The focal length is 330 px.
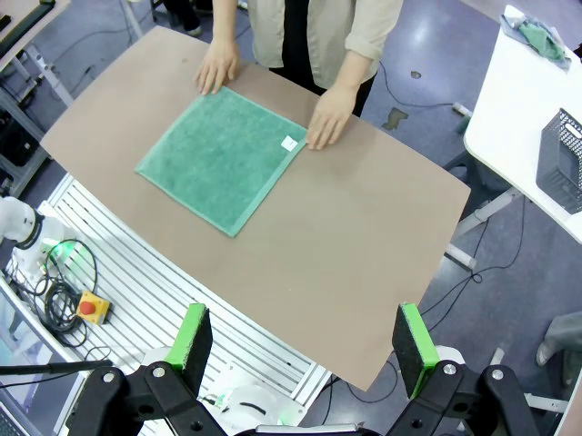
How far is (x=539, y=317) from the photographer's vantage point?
1.558 m

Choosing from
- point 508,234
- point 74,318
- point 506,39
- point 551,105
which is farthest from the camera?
point 508,234

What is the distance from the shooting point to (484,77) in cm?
214.0

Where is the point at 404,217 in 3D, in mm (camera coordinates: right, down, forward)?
(277, -20, 786)

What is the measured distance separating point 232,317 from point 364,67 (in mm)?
724

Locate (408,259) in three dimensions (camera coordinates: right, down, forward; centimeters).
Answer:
(27.9, 8.1, 75.4)

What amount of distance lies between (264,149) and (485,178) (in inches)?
43.92

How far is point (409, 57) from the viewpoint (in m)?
2.143

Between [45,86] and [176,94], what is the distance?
7.344 feet

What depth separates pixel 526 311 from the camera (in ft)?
5.163

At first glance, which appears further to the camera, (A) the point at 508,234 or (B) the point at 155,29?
(A) the point at 508,234

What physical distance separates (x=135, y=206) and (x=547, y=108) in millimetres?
1471

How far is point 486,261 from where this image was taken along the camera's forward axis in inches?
65.56

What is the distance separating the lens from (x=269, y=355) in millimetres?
805

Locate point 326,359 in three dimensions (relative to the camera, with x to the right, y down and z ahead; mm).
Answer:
(76, 293, 678)

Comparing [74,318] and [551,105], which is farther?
[551,105]

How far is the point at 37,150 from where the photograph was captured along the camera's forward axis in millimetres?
1675

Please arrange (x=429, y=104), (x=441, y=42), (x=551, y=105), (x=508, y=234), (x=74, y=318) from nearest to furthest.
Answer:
(x=74, y=318), (x=551, y=105), (x=508, y=234), (x=429, y=104), (x=441, y=42)

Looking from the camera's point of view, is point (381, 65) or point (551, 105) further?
point (381, 65)

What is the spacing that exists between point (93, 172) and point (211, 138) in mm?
354

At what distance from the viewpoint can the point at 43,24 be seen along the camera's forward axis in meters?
1.100

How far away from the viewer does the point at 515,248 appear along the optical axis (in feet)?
5.546

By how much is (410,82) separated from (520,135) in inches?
53.24
